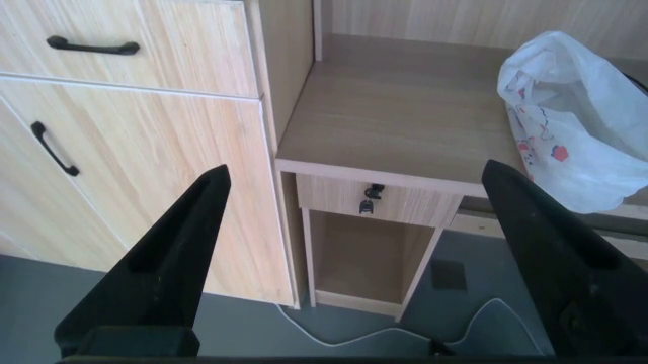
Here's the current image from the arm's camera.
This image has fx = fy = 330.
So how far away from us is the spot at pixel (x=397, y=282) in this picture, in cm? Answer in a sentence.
In this image, the depth of the spot at pixel (x=397, y=282) is roughly 99.5 cm.
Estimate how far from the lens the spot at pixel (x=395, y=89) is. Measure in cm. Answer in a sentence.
The distance between the lens and the spot at pixel (x=395, y=89) is 66.1 cm.
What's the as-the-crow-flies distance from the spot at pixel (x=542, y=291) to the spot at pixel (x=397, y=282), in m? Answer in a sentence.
Taking depth into account, the spot at pixel (x=542, y=291) and the spot at pixel (x=397, y=282) are 0.949 m apart.
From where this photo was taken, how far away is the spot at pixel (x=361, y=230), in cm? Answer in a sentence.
The distance from the camera to the spot at pixel (x=361, y=230) is 110.6 cm.
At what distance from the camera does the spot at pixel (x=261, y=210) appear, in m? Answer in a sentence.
Relative to the camera, the spot at pixel (x=261, y=210) sits at a depth of 0.646 m.
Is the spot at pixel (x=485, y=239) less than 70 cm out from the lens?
no
